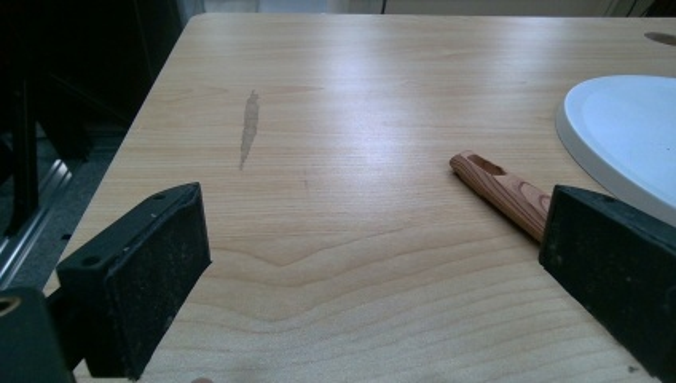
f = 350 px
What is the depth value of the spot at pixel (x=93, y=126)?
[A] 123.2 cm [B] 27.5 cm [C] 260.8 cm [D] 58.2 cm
A

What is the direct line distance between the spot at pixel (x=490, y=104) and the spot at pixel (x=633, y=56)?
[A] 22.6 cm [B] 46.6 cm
A

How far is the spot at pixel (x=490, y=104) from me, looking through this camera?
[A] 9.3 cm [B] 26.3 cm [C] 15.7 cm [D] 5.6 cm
B

